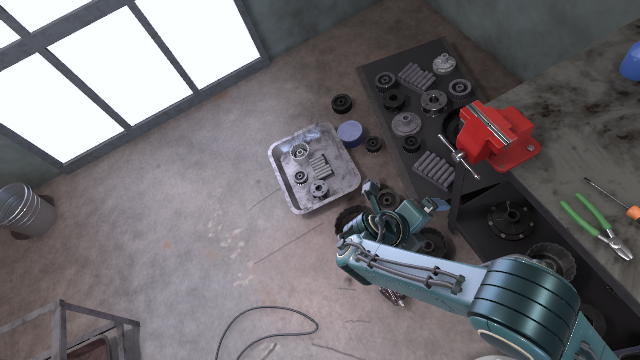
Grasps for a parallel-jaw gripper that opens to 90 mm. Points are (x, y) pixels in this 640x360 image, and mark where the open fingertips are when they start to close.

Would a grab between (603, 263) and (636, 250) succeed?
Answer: No

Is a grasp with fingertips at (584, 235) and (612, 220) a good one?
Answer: Yes

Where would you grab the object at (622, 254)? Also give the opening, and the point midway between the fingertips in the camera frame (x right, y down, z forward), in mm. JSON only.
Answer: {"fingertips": [[582, 234], [612, 218]], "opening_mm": 77, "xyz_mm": [622, 104, 855]}

